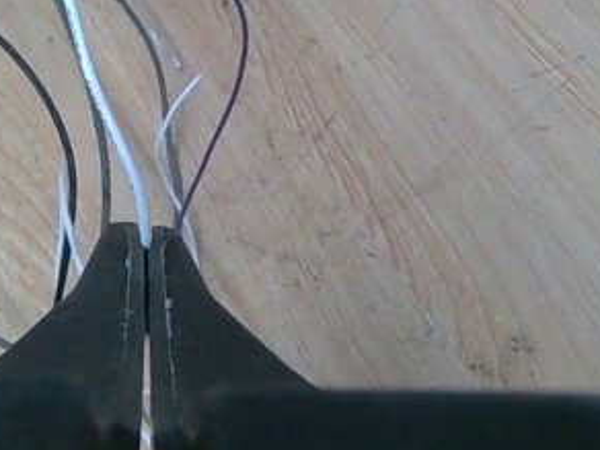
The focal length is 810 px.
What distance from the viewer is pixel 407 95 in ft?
1.199

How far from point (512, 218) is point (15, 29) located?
8.87 inches

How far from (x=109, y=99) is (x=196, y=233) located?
0.069m

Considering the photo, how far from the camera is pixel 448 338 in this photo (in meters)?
0.323

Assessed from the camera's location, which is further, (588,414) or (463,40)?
(463,40)

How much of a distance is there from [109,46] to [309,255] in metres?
0.124

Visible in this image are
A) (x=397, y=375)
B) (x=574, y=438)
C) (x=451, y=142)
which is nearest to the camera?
(x=574, y=438)

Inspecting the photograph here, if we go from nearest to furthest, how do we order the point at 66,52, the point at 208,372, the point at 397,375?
the point at 208,372 < the point at 397,375 < the point at 66,52

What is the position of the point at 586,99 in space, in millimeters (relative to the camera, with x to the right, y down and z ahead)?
(129, -58, 388)

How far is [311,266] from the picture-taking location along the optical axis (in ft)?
1.052

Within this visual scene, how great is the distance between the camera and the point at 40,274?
0.959ft

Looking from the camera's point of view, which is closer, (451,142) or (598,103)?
(451,142)

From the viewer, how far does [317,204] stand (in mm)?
332

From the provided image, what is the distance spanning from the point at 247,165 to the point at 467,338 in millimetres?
107

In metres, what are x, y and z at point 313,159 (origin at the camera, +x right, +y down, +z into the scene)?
(0.005, -0.028, 0.341)

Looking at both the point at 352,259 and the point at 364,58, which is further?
the point at 364,58

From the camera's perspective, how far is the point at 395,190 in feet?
1.128

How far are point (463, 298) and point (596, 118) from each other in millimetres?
117

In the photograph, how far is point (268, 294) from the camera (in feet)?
1.022

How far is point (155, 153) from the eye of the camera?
0.324 meters

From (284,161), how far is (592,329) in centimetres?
13.6

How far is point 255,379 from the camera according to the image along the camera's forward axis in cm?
8.1

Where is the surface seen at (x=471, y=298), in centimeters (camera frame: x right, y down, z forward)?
(6.5, 2.8, 33.2)
